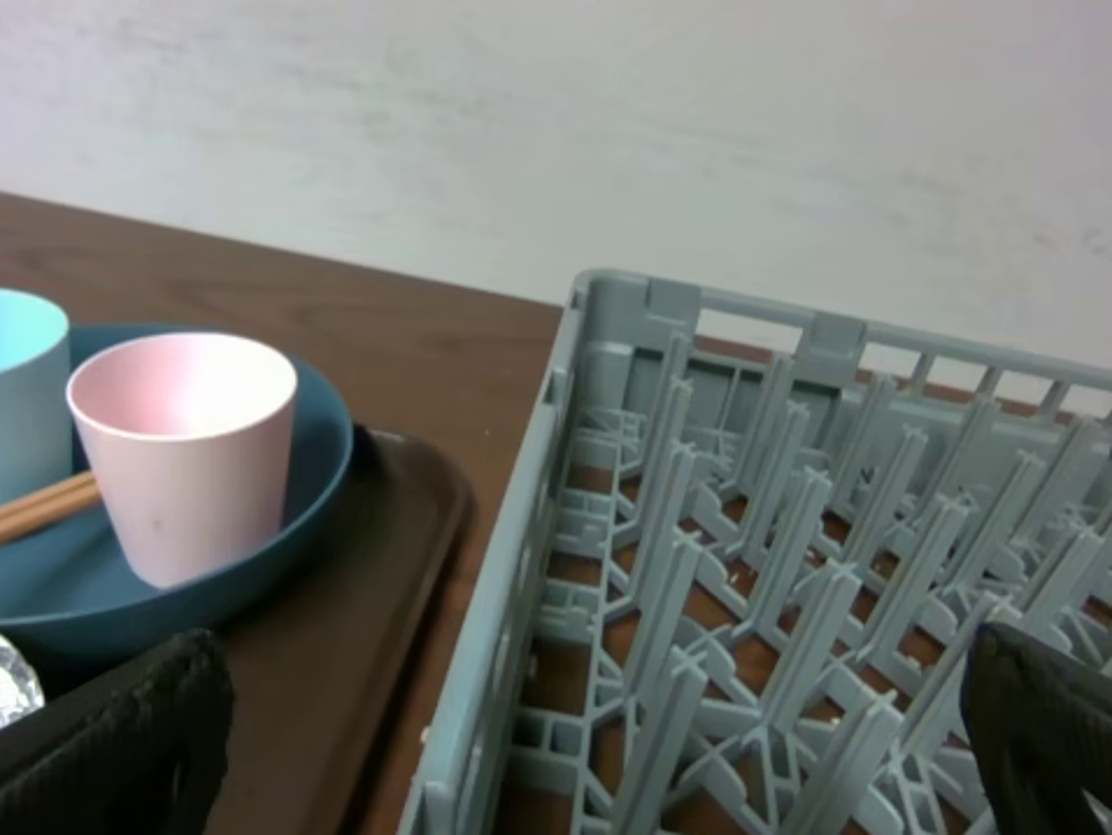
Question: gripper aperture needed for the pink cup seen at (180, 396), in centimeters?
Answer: 6.7 cm

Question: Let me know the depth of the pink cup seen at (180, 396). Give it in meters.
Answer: 0.303 m

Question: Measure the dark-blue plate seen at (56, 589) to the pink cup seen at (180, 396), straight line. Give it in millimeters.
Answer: 85 mm

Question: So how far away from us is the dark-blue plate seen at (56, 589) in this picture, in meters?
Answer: 0.284 m

